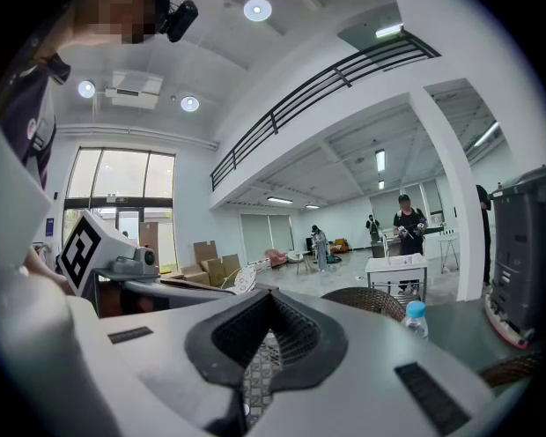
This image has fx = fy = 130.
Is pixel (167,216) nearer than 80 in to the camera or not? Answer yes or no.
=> no
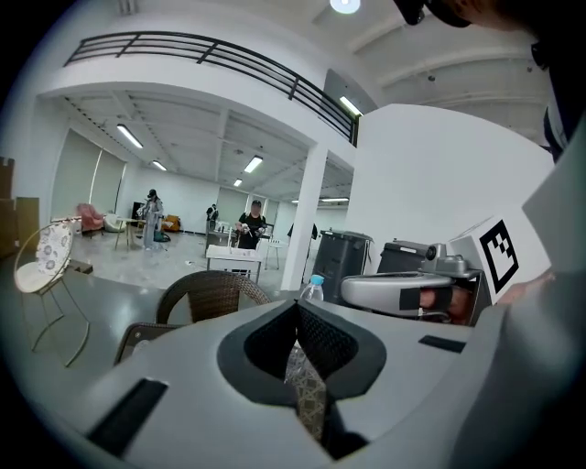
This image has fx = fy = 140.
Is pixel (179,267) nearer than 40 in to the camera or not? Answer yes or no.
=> no
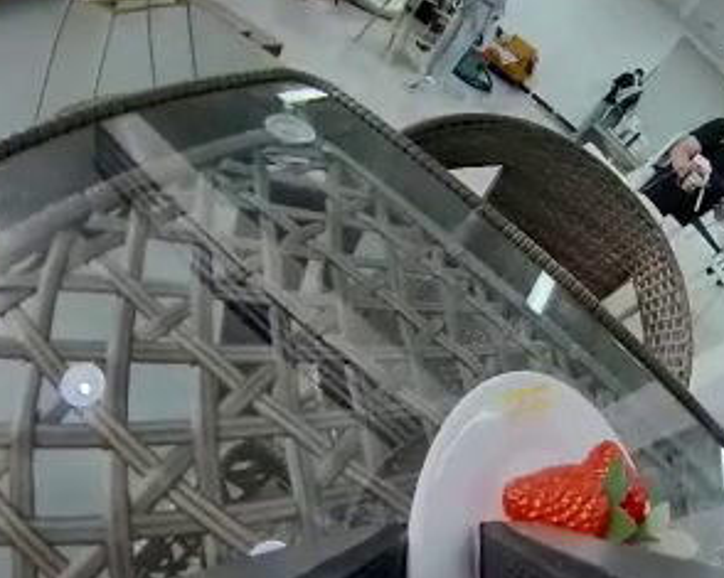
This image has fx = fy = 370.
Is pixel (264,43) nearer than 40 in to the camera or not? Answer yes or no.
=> no
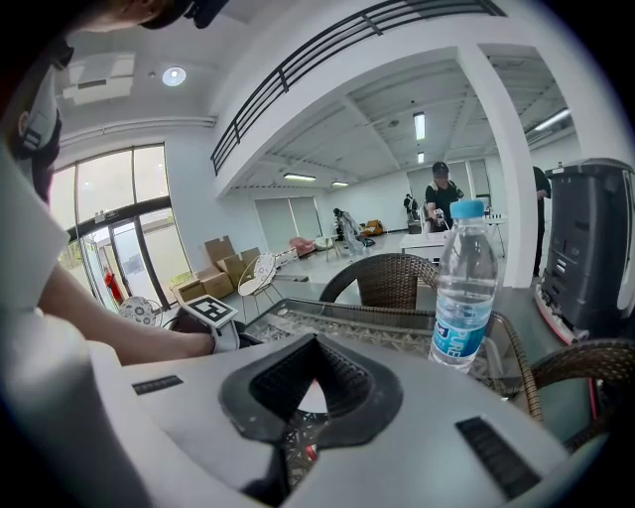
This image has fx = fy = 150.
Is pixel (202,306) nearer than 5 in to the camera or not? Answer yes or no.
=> no
